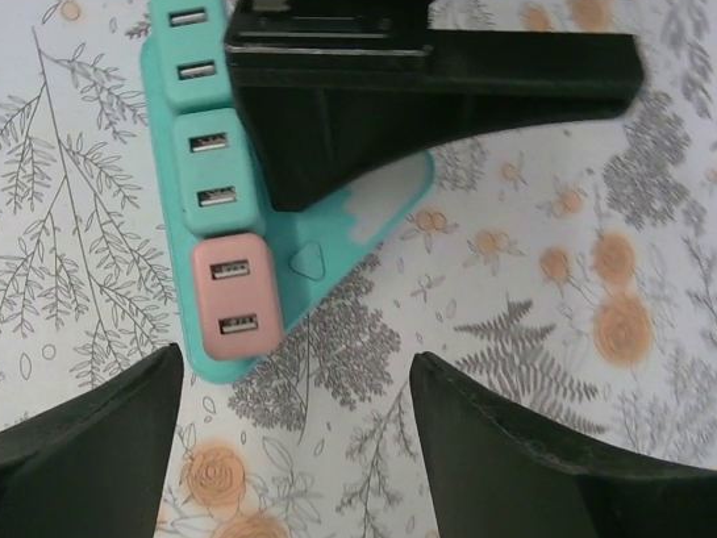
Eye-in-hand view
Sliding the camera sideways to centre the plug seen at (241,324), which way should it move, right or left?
Left.
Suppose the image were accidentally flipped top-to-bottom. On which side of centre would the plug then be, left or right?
Left.
